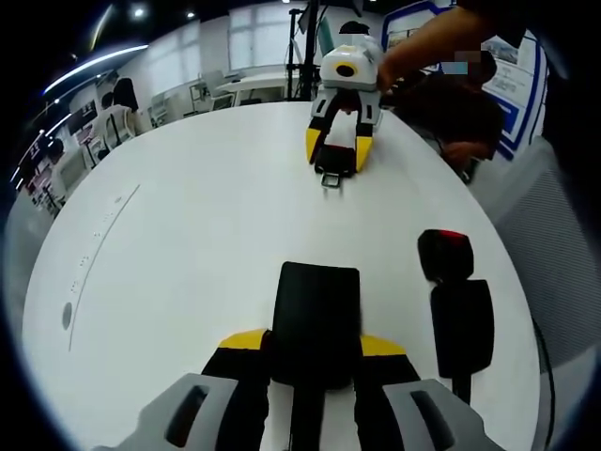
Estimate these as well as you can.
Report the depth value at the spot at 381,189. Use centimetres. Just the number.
22.7

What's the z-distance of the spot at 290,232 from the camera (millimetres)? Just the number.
181

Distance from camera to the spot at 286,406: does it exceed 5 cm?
Yes

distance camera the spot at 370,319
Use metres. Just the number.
0.132

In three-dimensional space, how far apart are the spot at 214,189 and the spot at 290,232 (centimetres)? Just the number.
12.5

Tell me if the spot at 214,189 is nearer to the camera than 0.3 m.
Yes

